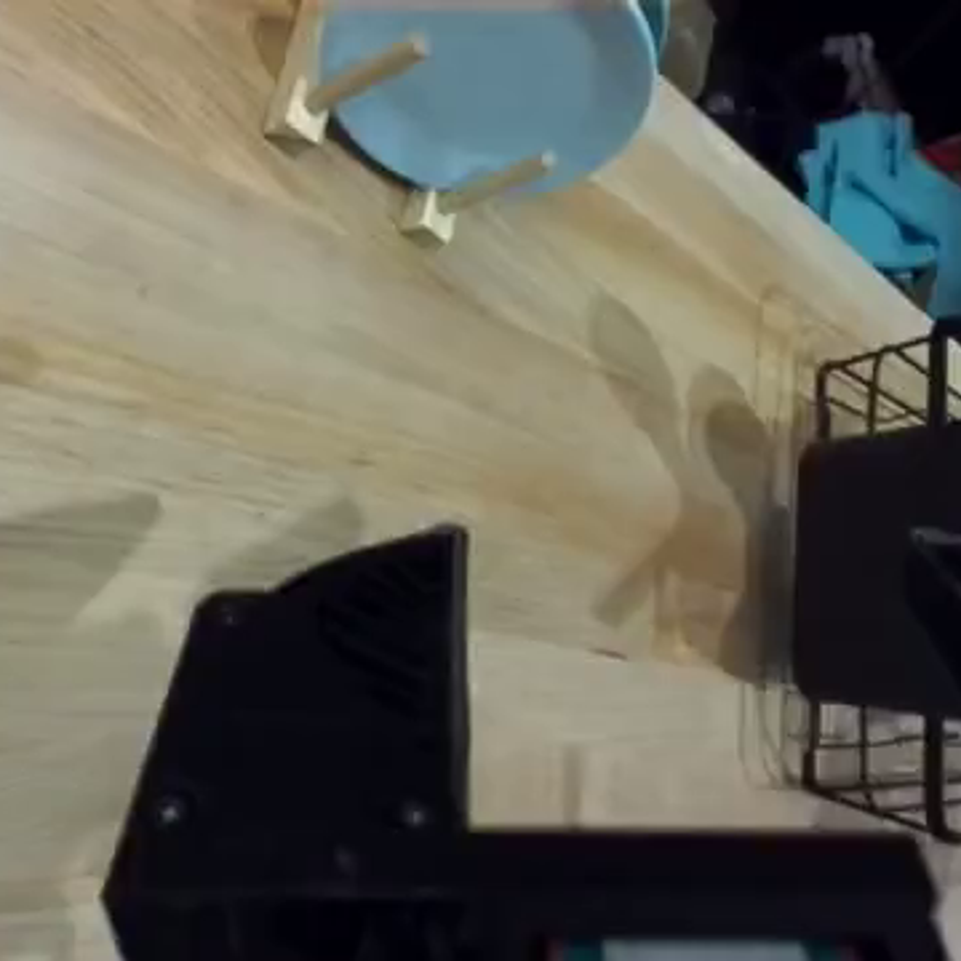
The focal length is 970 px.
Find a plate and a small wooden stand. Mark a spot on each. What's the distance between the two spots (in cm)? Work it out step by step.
Plate: at (535, 78), depth ≈ 33.0 cm
Small wooden stand: at (428, 217), depth ≈ 38.3 cm
Offset in the image plane ≈ 5.0 cm
Depth offset = 38.3 - 33.0 = 5.3 cm
Total distance = √(offset in the image plane² + depth offset²) = √(5.0² + 5.3²) = 7.3 cm
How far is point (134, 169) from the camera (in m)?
0.312
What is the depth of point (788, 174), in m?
2.173
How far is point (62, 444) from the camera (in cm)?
29.0
